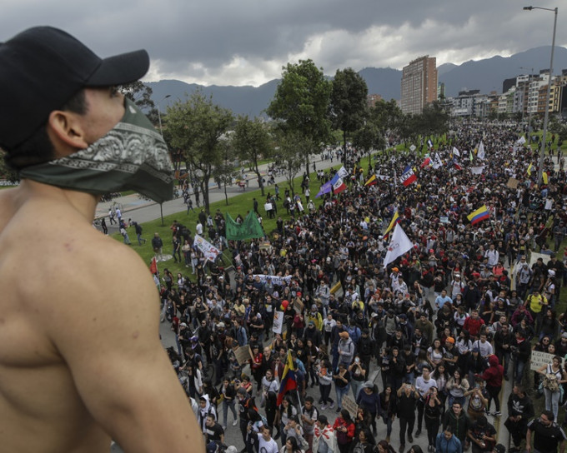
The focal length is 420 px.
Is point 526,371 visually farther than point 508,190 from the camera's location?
No

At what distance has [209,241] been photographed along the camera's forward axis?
25.8 meters

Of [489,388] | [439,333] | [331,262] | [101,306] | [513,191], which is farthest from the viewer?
[513,191]

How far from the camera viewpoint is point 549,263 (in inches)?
589

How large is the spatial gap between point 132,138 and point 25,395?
26.3 inches

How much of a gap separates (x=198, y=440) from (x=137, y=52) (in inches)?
39.4

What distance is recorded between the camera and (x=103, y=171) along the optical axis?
106 cm

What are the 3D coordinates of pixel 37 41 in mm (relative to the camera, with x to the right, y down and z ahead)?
(-580, -439, 999)

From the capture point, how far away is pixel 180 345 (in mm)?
13625

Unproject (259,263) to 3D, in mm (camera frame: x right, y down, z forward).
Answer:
(-1106, 1727, 19672)

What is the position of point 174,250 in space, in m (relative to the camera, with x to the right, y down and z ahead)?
(-6.11, 1.33, 23.72)

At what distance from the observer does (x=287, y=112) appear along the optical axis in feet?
139

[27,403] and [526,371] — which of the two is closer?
[27,403]

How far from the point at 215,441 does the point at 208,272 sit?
47.3ft

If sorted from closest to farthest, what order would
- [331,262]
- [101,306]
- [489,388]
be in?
[101,306], [489,388], [331,262]

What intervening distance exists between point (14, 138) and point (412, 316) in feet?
41.5

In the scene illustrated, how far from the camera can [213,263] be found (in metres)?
19.9

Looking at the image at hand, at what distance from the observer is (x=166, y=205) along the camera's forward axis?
4000 cm

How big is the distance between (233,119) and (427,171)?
61.2 ft

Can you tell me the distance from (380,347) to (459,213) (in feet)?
44.4

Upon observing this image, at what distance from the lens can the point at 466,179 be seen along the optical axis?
3256 centimetres

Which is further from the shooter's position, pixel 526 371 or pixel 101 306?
pixel 526 371

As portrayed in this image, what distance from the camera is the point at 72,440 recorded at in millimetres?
1089
